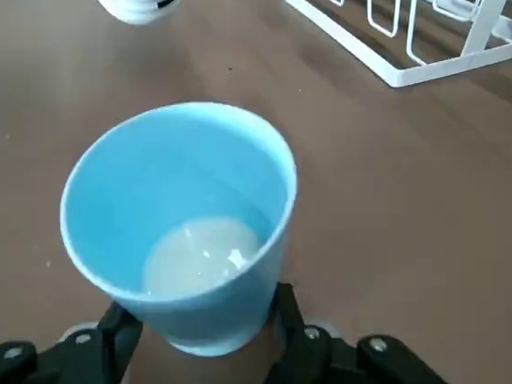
**What's the fingertip-to-target distance if the target is the small light-blue ceramic cup at [178, 224]? Report lengths in centimetres. Reply in plain English.**
Around 3.5 cm, I'd say.

